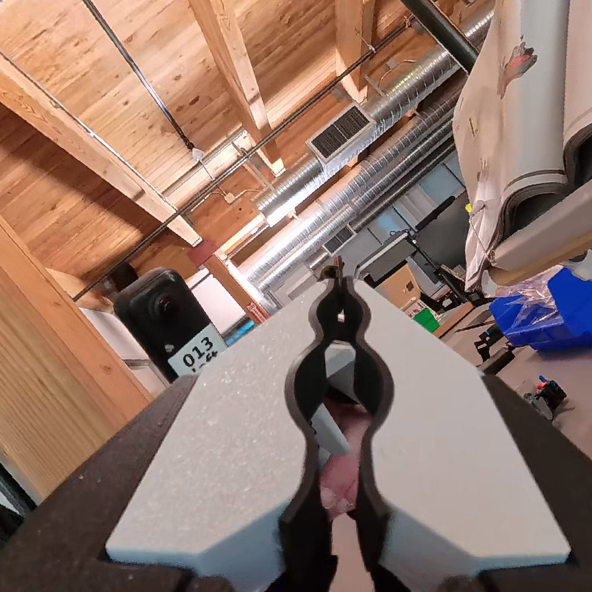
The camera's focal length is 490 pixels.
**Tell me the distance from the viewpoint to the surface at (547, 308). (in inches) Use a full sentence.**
From where the picture was taken, the surface at (547, 308) is about 28.3 in away.

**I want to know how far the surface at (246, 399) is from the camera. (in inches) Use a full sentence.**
The depth at the surface at (246, 399) is 3.5 in.

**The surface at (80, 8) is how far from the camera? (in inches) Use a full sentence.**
Measured from the camera, the surface at (80, 8) is 119.4 in away.

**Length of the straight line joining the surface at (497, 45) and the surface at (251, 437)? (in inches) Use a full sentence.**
Measured point to point, the surface at (497, 45) and the surface at (251, 437) are 14.8 in apart.

